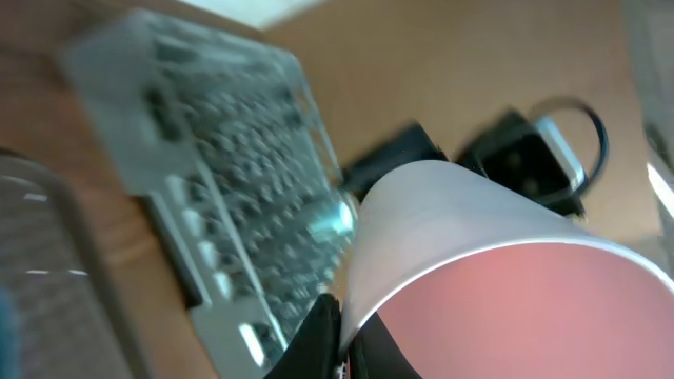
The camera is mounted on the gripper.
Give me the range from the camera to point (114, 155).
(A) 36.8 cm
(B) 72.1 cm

(A) 36.8 cm

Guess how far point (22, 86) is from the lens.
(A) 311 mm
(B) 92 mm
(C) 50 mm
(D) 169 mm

(A) 311 mm

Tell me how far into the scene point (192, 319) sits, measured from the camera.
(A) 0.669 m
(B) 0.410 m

(B) 0.410 m

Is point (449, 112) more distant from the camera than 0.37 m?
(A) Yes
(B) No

(A) Yes

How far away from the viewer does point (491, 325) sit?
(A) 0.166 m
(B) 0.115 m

(B) 0.115 m

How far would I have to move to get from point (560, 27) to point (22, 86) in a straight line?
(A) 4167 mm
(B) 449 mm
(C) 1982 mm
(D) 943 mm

(D) 943 mm

